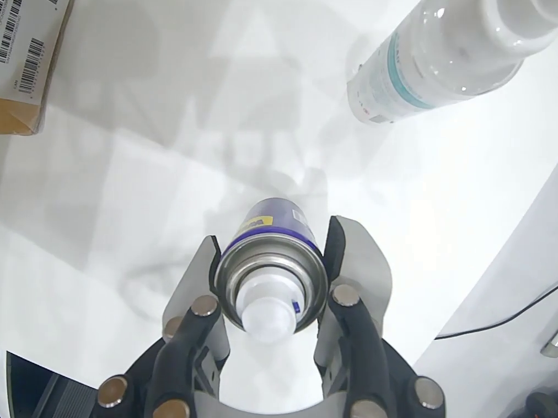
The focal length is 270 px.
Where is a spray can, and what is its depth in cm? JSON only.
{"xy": [272, 277], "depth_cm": 8.6}
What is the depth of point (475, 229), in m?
0.198
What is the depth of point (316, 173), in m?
0.189
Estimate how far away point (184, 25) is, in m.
0.163
